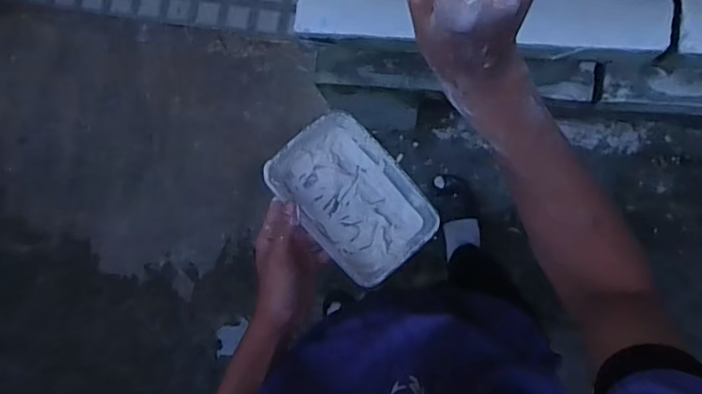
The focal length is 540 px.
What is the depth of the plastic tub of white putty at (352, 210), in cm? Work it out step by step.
Opposite edges: (297, 133), (408, 259)
Actual span ≈ 17.8 cm
Span in pixels = √((408 - 297)² + (259 - 133)²) = 168 px
Distance from the camera = focal length · actual span / span in pixels = 540 · 17.8 / 168 = 57.2 cm
